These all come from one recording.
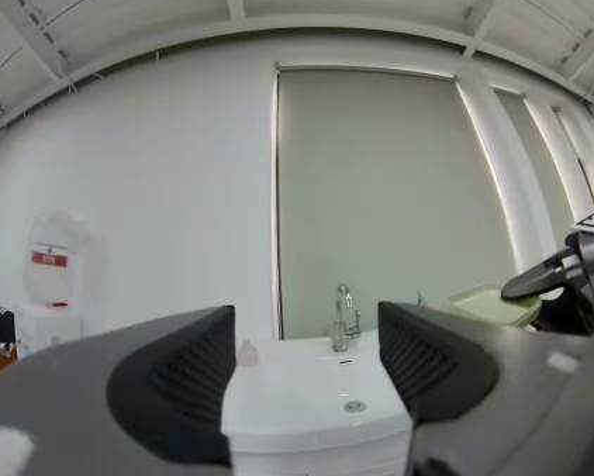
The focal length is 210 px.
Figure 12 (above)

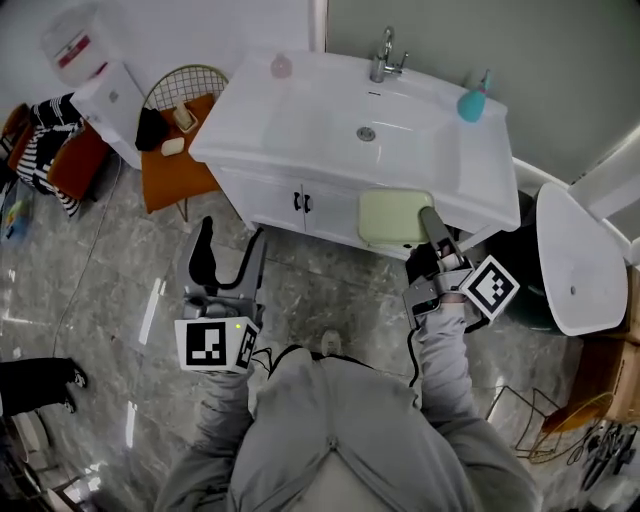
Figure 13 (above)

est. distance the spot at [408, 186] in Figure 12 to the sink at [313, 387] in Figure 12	42.3in
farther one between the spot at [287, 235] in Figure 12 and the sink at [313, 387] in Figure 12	the spot at [287, 235] in Figure 12
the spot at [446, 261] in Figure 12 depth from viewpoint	40.0in
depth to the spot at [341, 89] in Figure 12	48.2in
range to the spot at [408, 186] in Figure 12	43.0in
